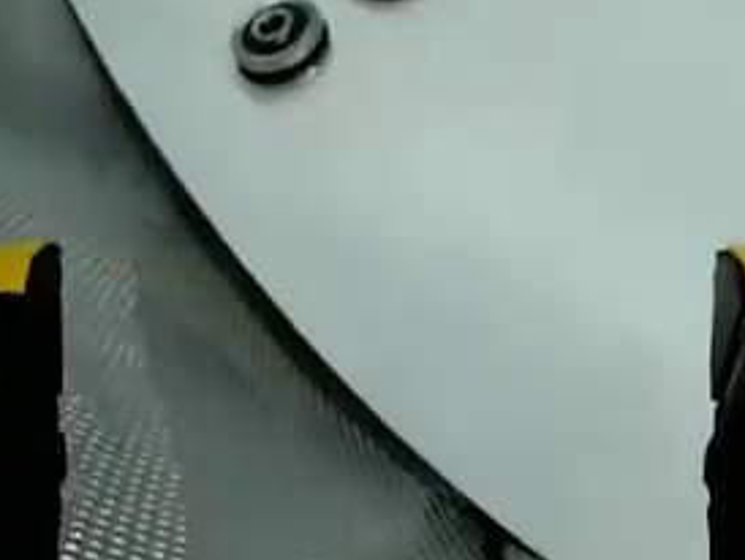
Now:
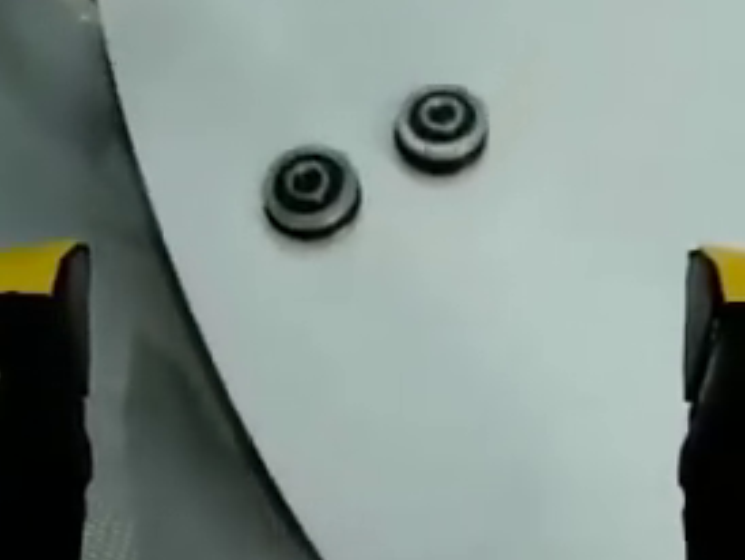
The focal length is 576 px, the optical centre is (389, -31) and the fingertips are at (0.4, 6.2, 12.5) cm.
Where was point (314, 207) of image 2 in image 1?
[280, 47]
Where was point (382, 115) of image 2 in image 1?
out of view
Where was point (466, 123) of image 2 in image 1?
out of view
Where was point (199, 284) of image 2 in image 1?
[180, 151]
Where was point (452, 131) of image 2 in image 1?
out of view
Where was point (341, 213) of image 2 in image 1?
[309, 49]
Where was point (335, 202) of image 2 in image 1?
[301, 39]
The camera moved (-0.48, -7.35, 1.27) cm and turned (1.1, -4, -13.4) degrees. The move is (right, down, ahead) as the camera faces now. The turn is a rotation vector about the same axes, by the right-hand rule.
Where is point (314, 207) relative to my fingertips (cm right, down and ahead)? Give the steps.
Same point in image 1: (280, 47)
Lens distortion: too large to triangulate
Depth by eye ≈ 22.5 cm
Right of the camera ≈ -3.1 cm
Down from the camera ≈ 10.0 cm
Offset = (right, down, depth) − fingertips = (-3.1, 10.0, 22.5) − (0.4, 6.2, 12.5) = (-3.5, 3.8, 10.0) cm
Would the fingertips close on that exact spot? no
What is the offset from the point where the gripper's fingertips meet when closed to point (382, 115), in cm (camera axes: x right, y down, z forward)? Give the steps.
Same point in image 1: out of view, so can't triangulate
Depth by eye ≈ 28.4 cm
Right of the camera ≈ -0.4 cm
Down from the camera ≈ 7.4 cm
Offset = (right, down, depth) − fingertips = (-0.4, 7.4, 28.4) − (0.4, 6.2, 12.5) = (-0.8, 1.2, 15.9) cm
Would the fingertips close on that exact spot? no
